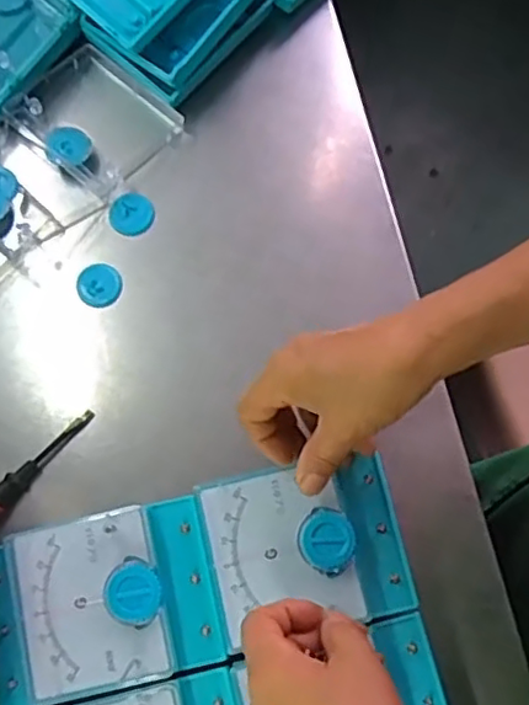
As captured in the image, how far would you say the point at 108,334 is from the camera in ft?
1.60

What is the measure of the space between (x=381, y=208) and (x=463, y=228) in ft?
2.91

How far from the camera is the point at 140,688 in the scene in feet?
1.28

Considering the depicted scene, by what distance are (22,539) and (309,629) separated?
177 mm

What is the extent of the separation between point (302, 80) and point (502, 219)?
0.89 m

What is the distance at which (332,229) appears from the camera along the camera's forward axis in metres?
0.51

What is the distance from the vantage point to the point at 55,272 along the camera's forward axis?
0.51 metres

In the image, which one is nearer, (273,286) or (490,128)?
(273,286)

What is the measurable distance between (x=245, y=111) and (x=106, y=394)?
231 millimetres

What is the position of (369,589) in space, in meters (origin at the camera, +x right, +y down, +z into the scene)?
(0.062, 0.140, 0.411)

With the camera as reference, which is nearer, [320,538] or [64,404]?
[320,538]

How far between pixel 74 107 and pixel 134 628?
36.8 centimetres

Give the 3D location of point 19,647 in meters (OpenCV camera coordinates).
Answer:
(-0.142, 0.171, 0.401)

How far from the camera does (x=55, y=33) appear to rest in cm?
51.8

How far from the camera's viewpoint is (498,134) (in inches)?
54.53

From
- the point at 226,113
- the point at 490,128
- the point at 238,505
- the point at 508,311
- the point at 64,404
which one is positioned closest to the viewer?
the point at 508,311

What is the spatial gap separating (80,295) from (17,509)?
0.490 ft

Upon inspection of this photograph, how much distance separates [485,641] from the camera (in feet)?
1.41

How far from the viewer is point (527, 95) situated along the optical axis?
141.7cm

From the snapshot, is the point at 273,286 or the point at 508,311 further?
the point at 273,286

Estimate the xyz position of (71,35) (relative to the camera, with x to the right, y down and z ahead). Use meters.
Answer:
(-0.139, -0.229, 0.525)

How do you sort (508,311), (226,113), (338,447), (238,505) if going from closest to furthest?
(508,311) < (338,447) < (238,505) < (226,113)

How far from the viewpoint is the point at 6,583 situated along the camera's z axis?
1.353 ft
